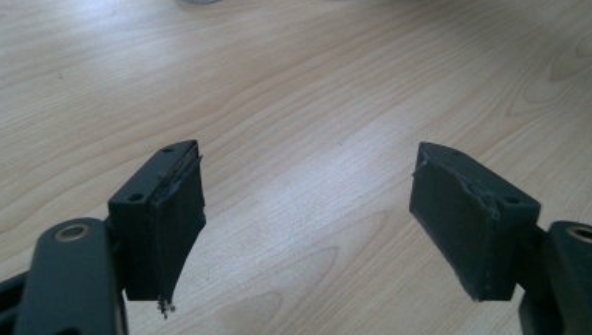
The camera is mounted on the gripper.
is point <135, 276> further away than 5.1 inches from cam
No
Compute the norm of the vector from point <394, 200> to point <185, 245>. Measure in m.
It's about 0.149 meters.
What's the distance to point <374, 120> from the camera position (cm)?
The depth is 24.4 centimeters.
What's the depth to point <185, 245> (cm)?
About 9.2 centimeters.
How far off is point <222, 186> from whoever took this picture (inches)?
I'd say 7.9 inches.
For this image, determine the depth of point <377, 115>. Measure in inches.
It's 9.7 inches away.
